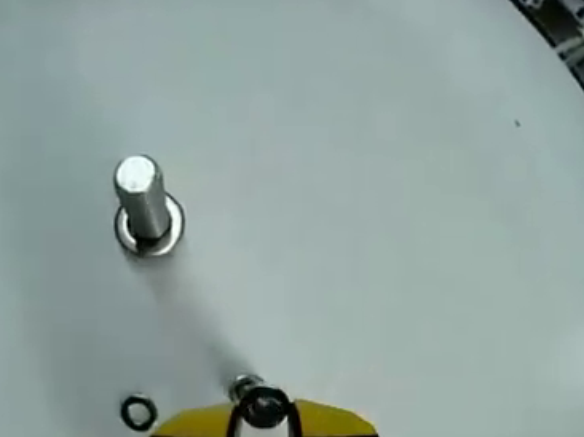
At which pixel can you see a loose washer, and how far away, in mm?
(136, 412), 136 mm

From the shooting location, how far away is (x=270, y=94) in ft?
0.764

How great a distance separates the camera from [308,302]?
7.25 inches

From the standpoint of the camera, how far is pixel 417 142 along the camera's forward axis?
0.259m

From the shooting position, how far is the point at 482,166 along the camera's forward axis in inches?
10.99

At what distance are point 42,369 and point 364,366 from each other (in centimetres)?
18.1

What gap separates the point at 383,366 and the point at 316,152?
0.467 ft

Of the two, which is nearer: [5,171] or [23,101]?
[5,171]

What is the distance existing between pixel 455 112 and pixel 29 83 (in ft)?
1.226

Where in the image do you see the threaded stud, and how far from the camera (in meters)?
[139,196], 0.116 meters

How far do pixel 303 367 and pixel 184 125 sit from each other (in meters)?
0.164

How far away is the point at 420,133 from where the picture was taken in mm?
265

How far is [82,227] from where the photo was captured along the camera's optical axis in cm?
16.2

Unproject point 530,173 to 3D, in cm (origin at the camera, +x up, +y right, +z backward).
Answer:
(5.9, 27.2, -31.2)

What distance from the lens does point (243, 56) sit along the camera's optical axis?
242 millimetres

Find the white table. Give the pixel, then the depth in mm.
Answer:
(385, 160), 240 mm

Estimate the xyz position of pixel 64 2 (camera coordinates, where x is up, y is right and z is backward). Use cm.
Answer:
(22.6, -21.0, -22.7)

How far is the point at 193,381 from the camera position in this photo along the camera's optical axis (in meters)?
0.151

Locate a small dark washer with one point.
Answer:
(262, 407)

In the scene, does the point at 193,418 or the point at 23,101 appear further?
the point at 23,101

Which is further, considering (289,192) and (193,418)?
(289,192)
